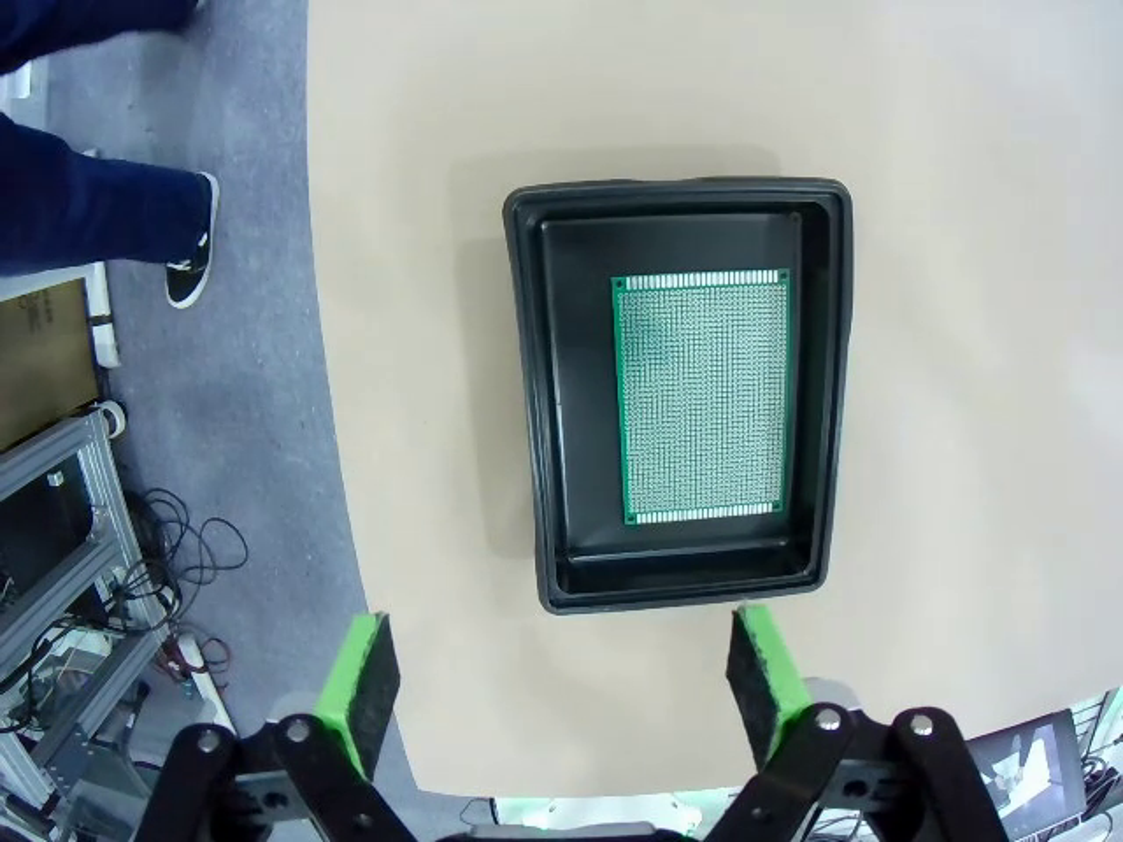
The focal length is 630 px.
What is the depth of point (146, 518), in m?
1.303
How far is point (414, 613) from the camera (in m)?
0.328
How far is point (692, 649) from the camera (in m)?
0.334
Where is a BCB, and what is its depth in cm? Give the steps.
Pixel: (702, 395)
Opposite edges: (619, 401), (791, 392)
Size in the image = √((791 - 619)² + (401 - 392)²) = 172 px
True size ≈ 8.1 cm
Depth = focal length · true size / size in the image = 630 · 8.1 / 172 = 29.7 cm
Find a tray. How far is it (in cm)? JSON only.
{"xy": [529, 388], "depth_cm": 24.9}
